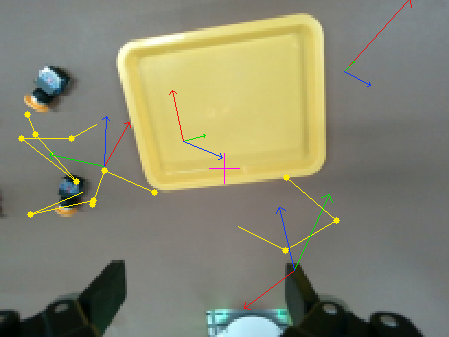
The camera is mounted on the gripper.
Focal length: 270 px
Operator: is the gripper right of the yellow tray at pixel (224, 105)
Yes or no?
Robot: No.
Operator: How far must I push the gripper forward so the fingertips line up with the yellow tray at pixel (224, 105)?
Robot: About 34 cm.
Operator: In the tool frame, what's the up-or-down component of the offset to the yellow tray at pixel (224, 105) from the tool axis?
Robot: 14 cm up.
